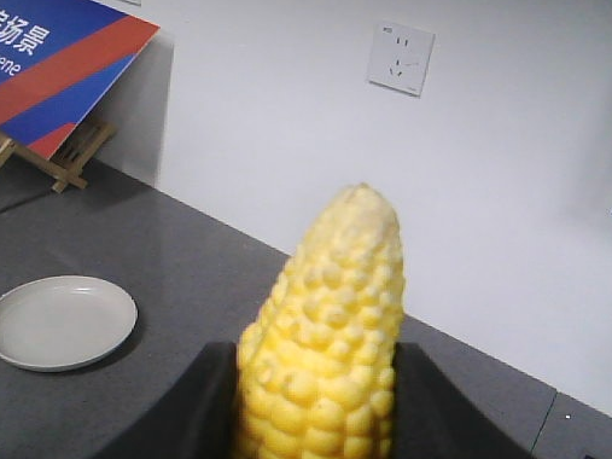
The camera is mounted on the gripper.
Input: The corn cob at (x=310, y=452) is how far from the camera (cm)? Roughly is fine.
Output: The depth is 9 cm.
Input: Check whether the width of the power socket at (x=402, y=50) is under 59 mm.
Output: no
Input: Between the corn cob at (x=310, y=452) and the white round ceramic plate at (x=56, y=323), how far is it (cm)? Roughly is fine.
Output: The distance is about 86 cm.
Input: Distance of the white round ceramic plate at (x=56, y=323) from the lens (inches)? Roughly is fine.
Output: 34 in from the camera.
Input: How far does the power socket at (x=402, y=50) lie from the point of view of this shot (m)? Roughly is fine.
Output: Approximately 0.86 m.
